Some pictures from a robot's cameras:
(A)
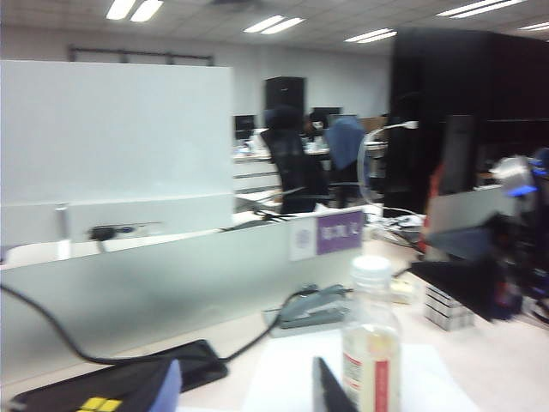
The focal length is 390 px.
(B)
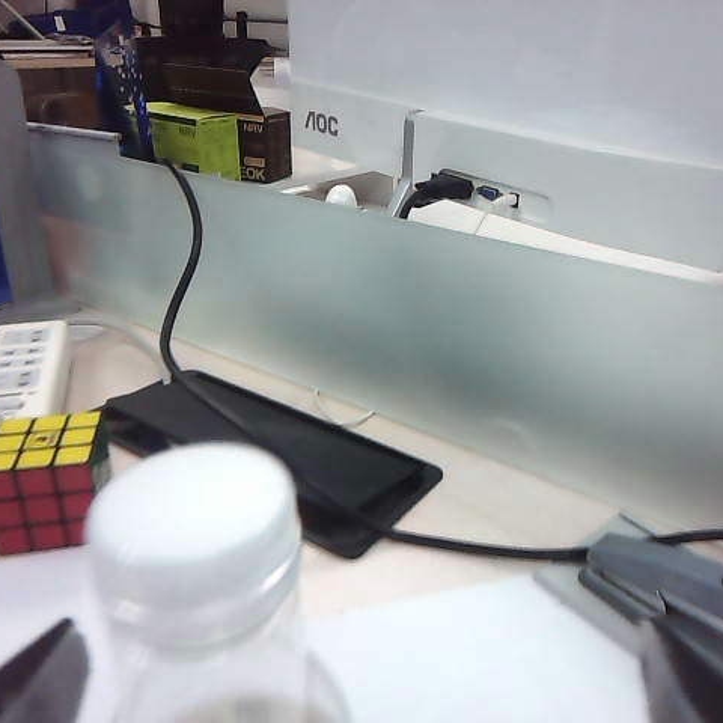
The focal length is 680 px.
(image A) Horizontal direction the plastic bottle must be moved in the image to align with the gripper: left.
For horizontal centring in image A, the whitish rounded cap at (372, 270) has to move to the left.
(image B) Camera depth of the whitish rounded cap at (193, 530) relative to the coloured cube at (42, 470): closer.
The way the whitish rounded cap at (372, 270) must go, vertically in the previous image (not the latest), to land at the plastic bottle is down.
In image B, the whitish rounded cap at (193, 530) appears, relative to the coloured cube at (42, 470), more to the right.
